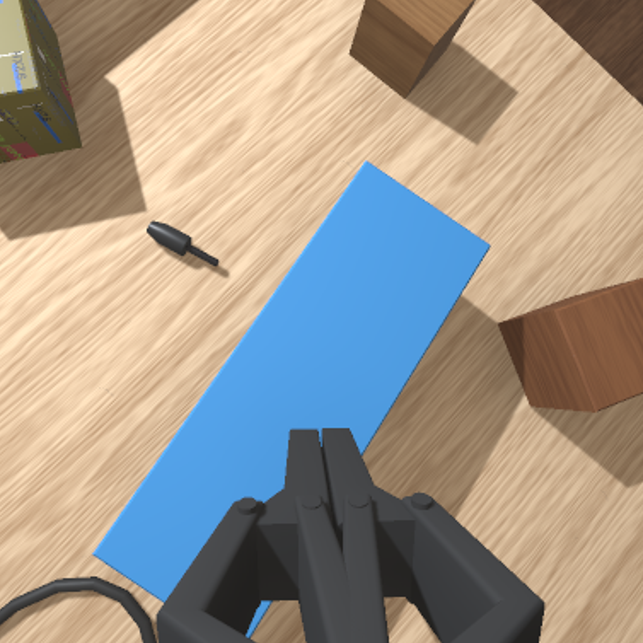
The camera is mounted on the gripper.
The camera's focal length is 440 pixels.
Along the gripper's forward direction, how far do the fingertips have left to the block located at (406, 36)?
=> Approximately 11.5 cm
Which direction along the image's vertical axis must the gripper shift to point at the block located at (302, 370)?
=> Up
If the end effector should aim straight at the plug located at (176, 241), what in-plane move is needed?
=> 6.4 cm left, 6.4 cm up
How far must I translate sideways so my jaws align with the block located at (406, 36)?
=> 5.0 cm right
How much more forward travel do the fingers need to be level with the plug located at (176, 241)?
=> Approximately 9.3 cm
